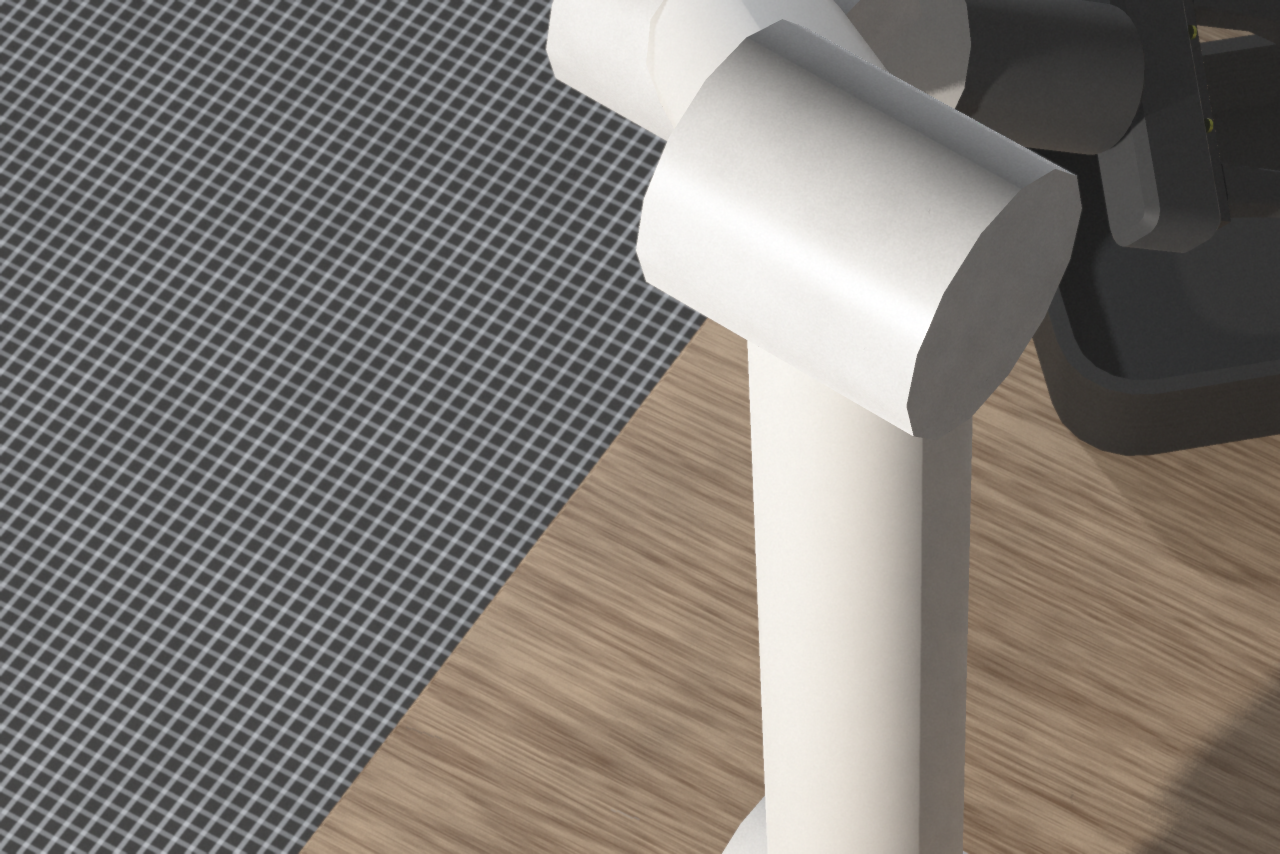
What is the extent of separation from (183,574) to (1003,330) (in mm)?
1786

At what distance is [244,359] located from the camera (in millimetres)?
3220

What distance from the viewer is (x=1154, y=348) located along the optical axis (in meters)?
2.039

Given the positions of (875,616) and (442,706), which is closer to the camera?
(875,616)

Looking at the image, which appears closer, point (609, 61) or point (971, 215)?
point (971, 215)

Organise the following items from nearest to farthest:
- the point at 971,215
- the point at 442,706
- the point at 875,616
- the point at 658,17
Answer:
the point at 971,215 < the point at 875,616 < the point at 658,17 < the point at 442,706

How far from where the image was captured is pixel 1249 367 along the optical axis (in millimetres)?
1987

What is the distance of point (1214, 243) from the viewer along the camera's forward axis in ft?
6.794

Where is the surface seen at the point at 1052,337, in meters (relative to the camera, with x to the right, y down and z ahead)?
(0.160, -0.035, 2.004)

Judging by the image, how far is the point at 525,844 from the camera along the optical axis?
1908 mm

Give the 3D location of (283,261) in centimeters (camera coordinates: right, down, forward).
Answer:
(-22.6, -10.5, 326.6)

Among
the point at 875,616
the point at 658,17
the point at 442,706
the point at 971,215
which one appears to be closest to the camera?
the point at 971,215

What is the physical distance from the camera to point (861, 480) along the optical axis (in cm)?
142.3

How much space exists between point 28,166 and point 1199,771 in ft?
5.071

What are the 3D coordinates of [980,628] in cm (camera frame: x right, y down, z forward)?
(13.0, 7.7, 196.3)

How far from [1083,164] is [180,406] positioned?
3.935ft

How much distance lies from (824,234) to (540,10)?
6.776ft

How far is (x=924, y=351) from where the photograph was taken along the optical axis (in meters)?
1.336

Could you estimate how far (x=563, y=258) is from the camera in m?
3.265

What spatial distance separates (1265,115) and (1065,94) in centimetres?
44.8

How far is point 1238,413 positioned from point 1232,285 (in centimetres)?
7.7

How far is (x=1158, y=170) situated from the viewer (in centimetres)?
169.8
